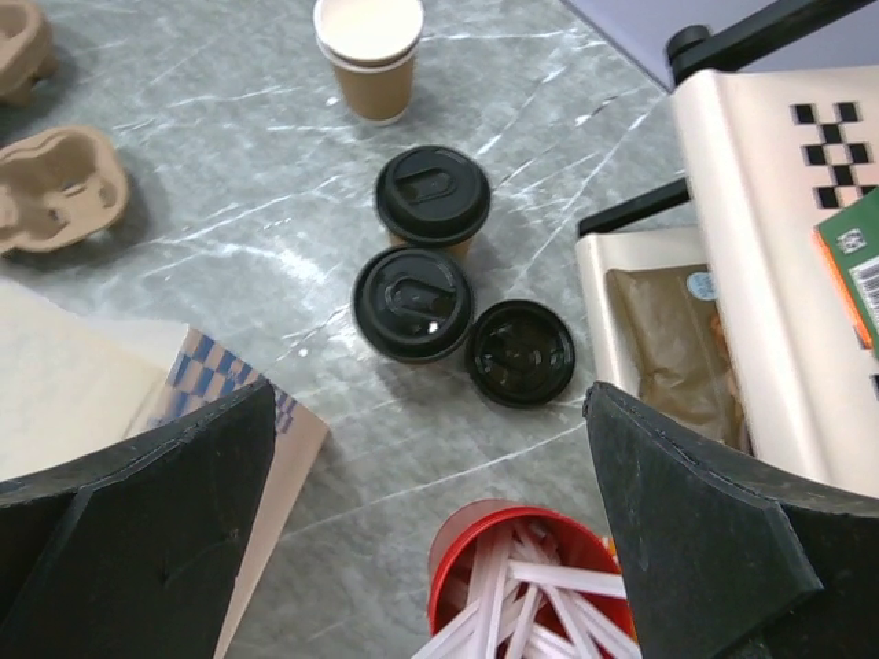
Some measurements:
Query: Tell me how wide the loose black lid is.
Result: approx. 9.0 centimetres
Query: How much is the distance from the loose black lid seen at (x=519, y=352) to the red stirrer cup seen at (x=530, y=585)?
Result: approx. 18.2 centimetres
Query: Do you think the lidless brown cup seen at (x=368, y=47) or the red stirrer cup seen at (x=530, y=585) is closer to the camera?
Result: the red stirrer cup
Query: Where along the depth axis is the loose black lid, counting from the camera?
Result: approx. 45.3 centimetres
